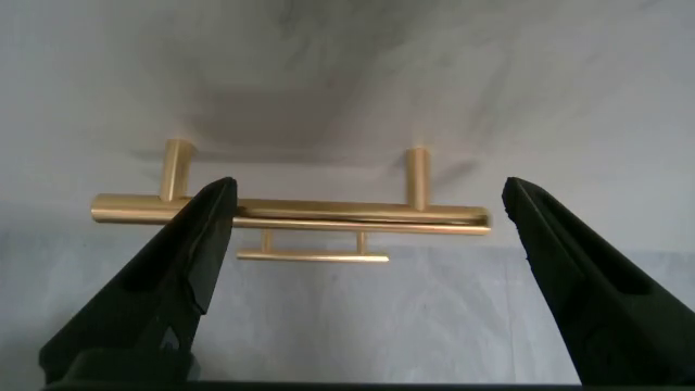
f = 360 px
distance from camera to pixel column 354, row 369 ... 18 in
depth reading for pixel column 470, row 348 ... 19 in
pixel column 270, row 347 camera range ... 18 in
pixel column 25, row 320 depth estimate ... 18 in
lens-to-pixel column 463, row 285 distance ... 20 in
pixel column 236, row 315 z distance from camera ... 19 in
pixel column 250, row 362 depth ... 18 in
